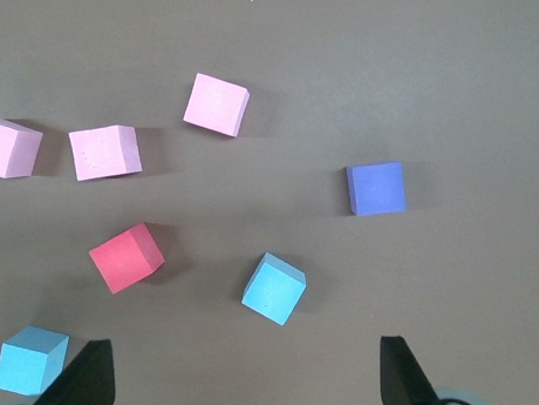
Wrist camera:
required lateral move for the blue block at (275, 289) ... right
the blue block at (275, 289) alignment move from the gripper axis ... right 1.3 cm, then down 12.0 cm
